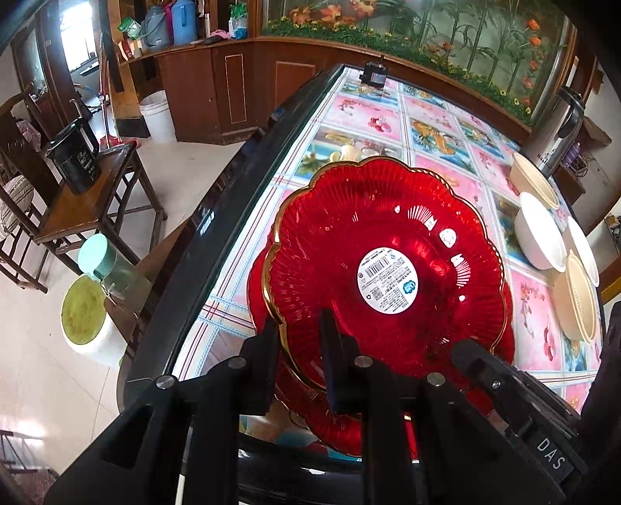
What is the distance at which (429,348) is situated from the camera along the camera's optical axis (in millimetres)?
128

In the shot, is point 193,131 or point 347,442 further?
point 193,131

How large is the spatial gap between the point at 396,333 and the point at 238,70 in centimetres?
152.0

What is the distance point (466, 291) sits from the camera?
0.138 metres

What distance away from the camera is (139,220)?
1072mm

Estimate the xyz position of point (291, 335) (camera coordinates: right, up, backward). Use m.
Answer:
(-0.003, -0.038, -0.108)

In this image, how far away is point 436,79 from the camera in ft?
2.777

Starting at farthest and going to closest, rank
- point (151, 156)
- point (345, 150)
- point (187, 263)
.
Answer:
point (151, 156), point (345, 150), point (187, 263)

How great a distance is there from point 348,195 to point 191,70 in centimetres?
151.0

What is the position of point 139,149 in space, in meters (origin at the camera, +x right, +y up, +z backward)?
(-1.272, 0.840, -1.472)

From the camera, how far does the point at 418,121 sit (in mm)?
369

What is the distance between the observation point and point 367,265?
0.475 ft

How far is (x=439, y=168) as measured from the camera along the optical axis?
0.290 metres

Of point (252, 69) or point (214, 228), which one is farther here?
point (252, 69)

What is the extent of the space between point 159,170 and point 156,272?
1.226 metres

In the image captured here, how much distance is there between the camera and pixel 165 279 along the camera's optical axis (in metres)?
0.180

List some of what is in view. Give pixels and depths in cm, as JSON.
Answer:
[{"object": "red plate", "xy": [389, 264], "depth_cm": 14.6}]

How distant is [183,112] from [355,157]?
1.565m
